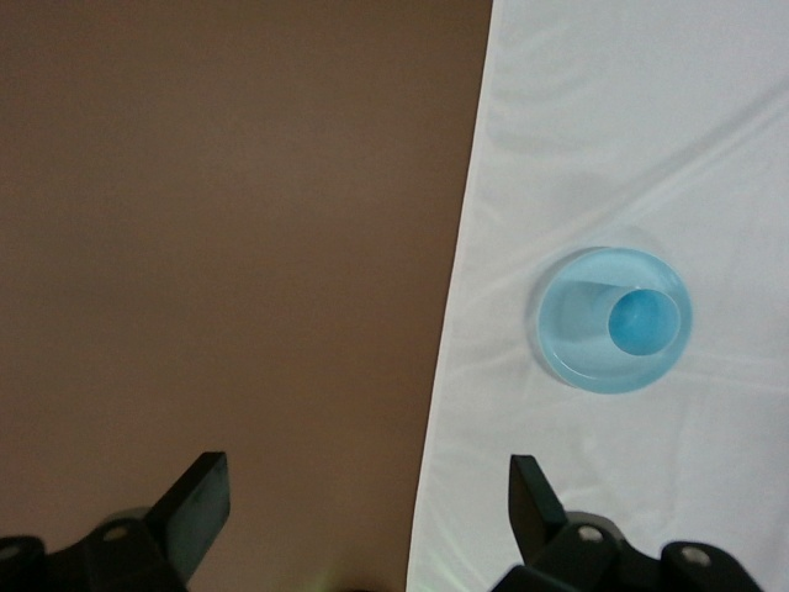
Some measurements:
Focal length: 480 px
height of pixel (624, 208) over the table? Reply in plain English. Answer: It's 0.000m up.
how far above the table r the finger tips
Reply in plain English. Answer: I'd estimate 0.458m.
